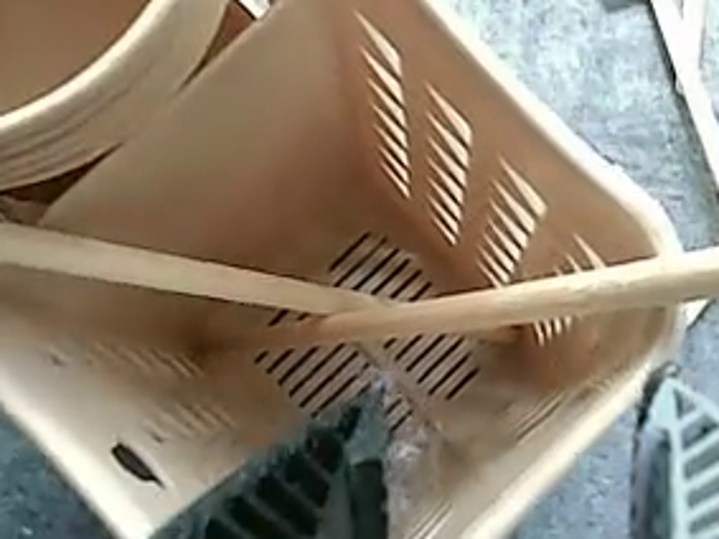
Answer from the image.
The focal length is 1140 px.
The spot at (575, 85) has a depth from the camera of 30 cm.
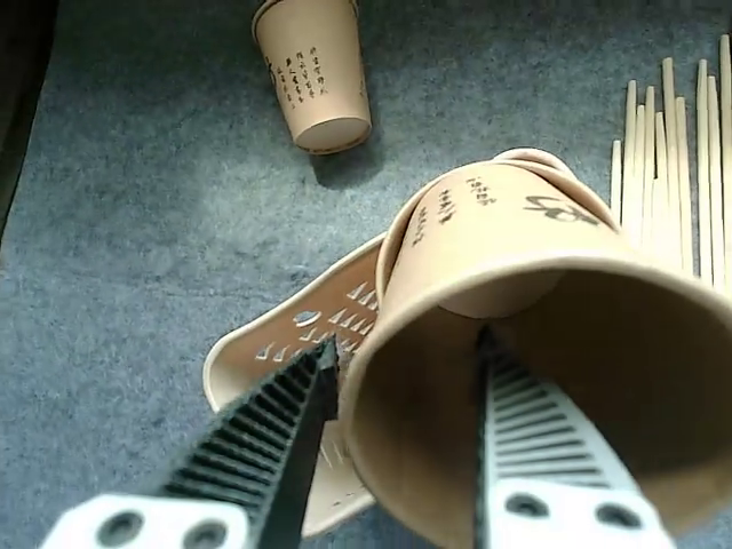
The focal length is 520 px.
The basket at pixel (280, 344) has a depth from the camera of 22 cm.
